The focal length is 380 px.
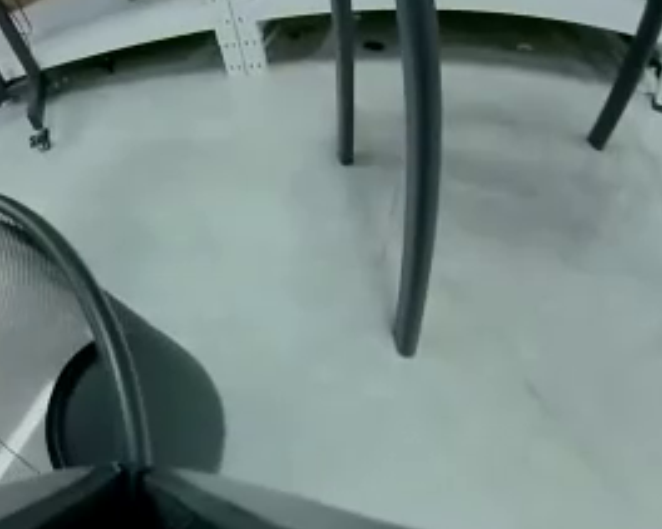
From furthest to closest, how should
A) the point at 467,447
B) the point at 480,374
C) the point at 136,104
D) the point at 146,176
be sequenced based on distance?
the point at 136,104 > the point at 146,176 > the point at 480,374 > the point at 467,447

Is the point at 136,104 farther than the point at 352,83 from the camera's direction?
Yes

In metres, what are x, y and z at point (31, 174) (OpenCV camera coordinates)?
(-0.705, -0.248, 0.720)

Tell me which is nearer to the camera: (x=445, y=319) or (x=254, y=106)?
(x=445, y=319)

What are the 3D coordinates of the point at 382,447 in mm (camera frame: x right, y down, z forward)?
(57, 167, 360)

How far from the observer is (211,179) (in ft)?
2.087

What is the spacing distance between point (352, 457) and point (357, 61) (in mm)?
874

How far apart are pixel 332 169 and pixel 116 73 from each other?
3.286 feet

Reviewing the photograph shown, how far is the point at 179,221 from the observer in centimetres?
56.5

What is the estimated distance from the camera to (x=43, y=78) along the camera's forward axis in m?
0.935

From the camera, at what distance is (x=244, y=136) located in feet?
2.370

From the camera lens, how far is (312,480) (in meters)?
0.335

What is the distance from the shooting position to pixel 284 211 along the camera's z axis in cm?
57.2

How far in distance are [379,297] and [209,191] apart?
331mm

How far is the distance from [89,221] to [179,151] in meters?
0.236

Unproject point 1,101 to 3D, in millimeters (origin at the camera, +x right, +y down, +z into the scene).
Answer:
(-1106, -649, 957)

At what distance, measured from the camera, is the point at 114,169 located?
687mm

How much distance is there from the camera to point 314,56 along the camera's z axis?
967 millimetres

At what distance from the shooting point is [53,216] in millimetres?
593

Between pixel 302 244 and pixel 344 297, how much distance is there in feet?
0.333

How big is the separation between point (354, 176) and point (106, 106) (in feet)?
2.599

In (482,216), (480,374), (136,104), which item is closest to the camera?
(480,374)

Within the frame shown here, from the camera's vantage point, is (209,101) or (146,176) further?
(209,101)
